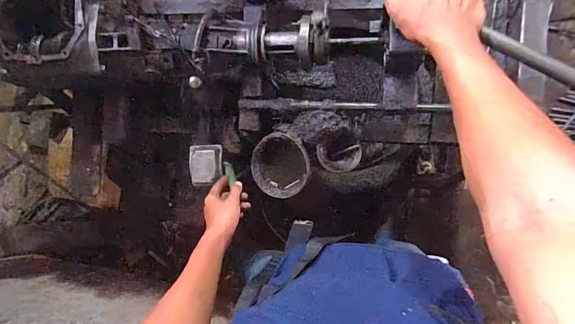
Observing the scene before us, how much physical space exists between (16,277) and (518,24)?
68.14 inches

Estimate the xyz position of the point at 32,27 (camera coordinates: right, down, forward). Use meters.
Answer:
(-0.499, -0.262, 0.714)

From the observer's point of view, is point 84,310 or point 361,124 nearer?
point 361,124

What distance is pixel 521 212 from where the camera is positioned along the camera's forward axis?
0.896 ft

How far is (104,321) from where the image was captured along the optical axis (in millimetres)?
1094

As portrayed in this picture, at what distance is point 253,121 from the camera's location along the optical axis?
0.731 meters

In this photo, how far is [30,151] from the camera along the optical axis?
1.557 meters

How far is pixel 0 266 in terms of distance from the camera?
1363 millimetres

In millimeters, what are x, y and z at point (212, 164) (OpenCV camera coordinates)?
(-156, 6, 763)

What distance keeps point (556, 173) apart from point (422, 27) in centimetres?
22.8

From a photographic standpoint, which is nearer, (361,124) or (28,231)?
(361,124)

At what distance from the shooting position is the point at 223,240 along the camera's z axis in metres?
0.584

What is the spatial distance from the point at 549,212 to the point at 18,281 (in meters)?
1.593

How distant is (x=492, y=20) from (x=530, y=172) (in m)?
0.535

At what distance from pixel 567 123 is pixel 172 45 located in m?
1.256

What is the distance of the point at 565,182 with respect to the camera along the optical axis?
0.263 meters

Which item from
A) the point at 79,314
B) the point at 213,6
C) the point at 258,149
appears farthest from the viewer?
the point at 79,314

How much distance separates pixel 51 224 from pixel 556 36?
78.33 inches

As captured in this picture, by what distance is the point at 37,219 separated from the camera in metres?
1.577

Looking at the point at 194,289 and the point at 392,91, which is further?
the point at 392,91

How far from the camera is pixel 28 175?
1563 mm

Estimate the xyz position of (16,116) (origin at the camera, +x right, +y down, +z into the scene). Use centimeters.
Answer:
(-112.8, -18.8, 150.1)

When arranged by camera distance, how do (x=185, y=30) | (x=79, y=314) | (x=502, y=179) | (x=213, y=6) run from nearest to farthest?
(x=502, y=179) → (x=185, y=30) → (x=213, y=6) → (x=79, y=314)
